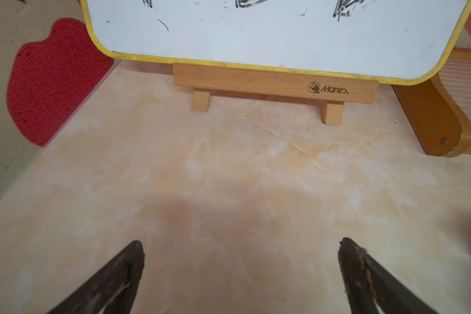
Query: is the gripper right of the light wooden stand at column 337, row 90
Result: no
Query: Along the direction of approach, how far does the light wooden stand at column 337, row 90 lie ahead of the tips? Reply in plain English.
Result: Approximately 117 millimetres.
